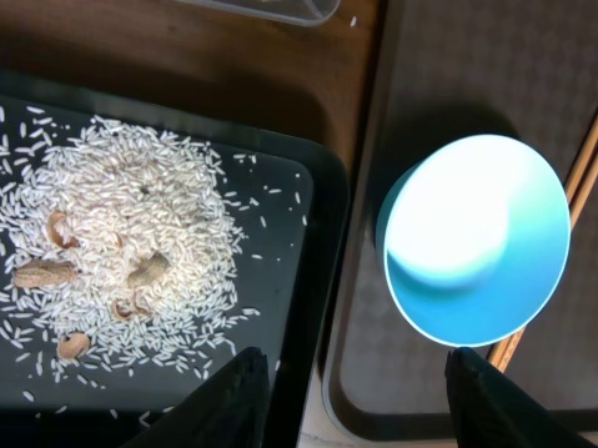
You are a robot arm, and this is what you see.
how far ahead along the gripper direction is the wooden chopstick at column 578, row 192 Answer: 20.6 cm
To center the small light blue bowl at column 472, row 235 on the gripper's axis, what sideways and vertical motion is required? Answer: right: 7.8 cm; down: 5.2 cm
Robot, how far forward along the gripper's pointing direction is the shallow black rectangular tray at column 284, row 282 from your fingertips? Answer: 13.1 cm
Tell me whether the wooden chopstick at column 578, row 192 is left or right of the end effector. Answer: right
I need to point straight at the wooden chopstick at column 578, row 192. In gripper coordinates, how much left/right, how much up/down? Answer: right: 16.4 cm; down: 3.7 cm
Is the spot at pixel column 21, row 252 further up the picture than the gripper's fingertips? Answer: yes
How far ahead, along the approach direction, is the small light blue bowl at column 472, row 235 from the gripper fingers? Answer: 16.8 cm
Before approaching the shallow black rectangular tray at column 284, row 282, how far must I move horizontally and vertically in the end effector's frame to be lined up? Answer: left: 4.2 cm; down: 6.4 cm
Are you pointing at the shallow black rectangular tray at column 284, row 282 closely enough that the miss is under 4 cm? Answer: no
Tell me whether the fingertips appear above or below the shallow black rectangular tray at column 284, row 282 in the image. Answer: below
